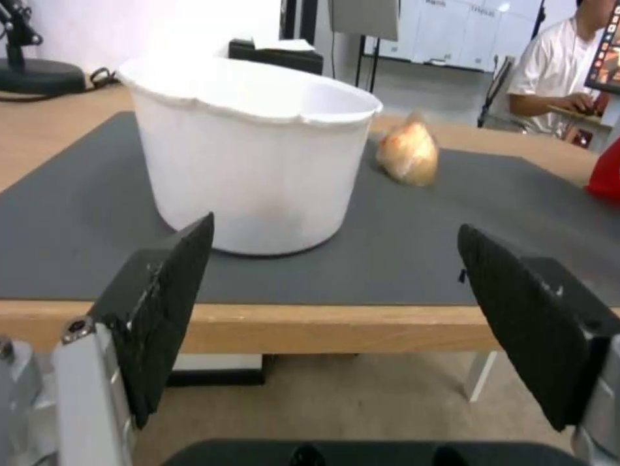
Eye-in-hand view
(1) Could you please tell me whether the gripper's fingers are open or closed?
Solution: The gripper's fingers are open.
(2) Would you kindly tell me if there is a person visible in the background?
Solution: Yes, a person is partly visible in the background on the right.
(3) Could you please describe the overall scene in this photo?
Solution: A robot gripper with two dark fingers faces a wooden table covered by a dark grey mat. A white tub with a wavy rim and an onion-like object with papery golden-brown skin sit on the mat. In the background there is a room with a whiteboard and a person in a white shirt.
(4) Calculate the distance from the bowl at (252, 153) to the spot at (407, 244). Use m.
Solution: The distance is about 0.181m.
